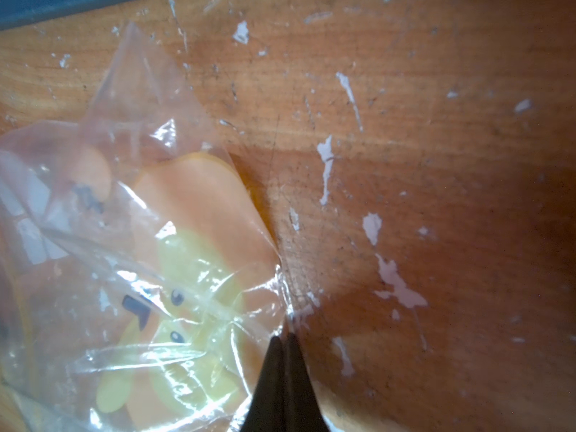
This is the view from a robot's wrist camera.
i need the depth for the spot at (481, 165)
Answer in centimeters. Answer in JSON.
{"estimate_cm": 7}
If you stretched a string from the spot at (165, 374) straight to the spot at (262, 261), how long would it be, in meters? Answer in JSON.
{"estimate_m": 0.08}
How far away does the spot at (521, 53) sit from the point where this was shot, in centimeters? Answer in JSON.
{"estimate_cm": 6}
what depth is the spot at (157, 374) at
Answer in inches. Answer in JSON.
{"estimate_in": 5}
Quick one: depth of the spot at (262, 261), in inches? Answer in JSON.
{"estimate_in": 4}
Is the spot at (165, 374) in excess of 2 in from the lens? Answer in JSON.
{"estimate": true}
